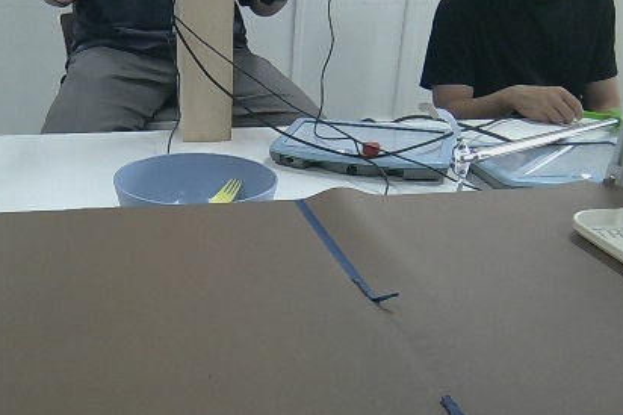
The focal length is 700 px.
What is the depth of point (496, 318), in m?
0.54
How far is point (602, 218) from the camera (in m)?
0.70
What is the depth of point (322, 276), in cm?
59.6
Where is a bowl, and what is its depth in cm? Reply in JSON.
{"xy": [186, 177], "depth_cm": 91.2}
